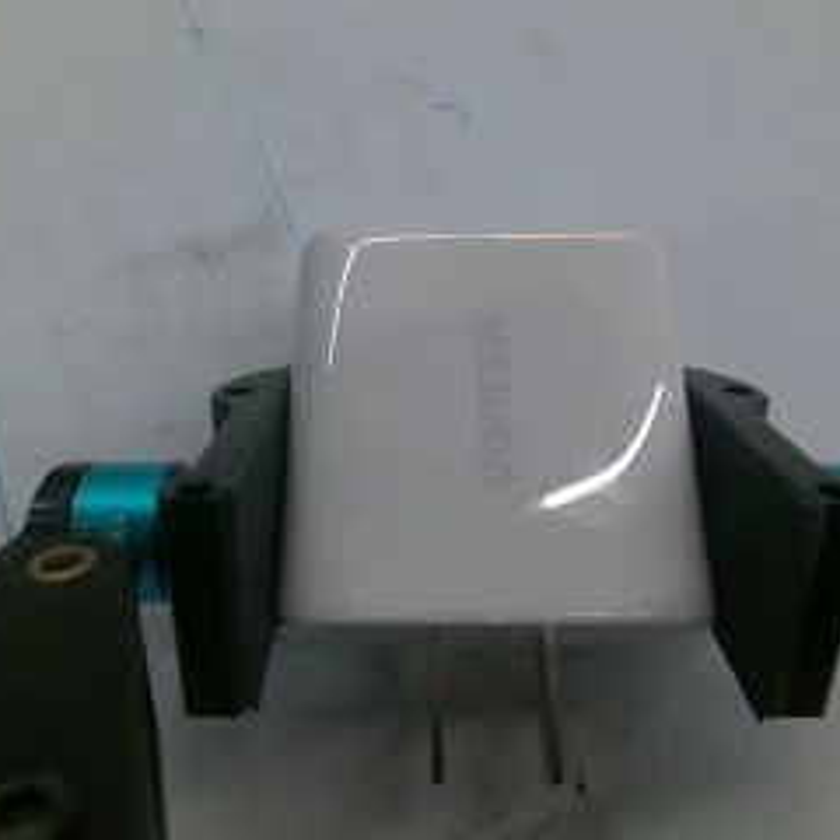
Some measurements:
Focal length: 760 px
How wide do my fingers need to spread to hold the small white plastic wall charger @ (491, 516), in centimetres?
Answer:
4.1 cm wide.
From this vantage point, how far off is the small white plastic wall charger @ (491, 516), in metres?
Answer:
Maybe 0.075 m.
